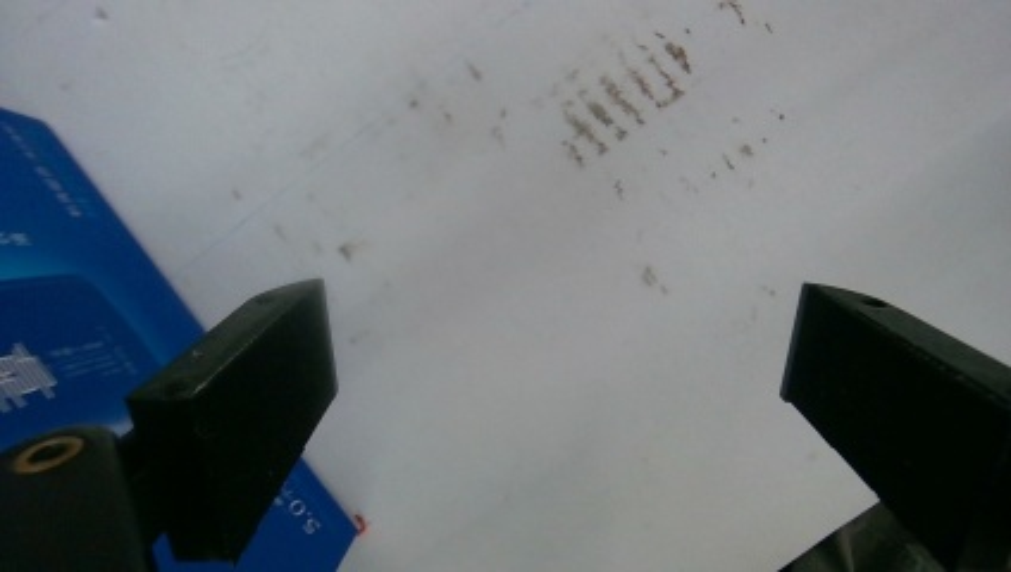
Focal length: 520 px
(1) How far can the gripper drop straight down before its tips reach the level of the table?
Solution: ~0.136 m
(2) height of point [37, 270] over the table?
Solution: ~0.065 m
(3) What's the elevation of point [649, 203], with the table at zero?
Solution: ~0.000 m
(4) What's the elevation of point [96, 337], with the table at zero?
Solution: ~0.061 m
